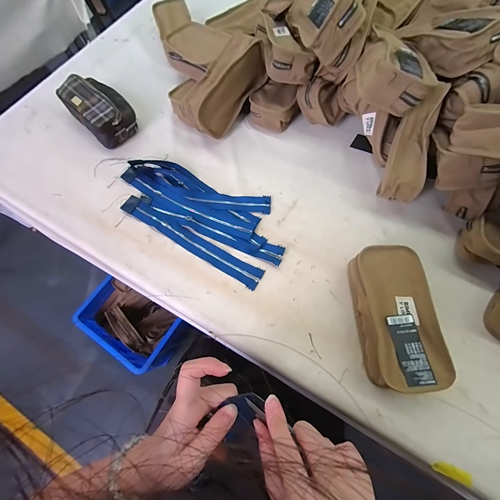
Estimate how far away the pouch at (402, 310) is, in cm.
35.6
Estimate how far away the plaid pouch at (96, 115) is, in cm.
54.4
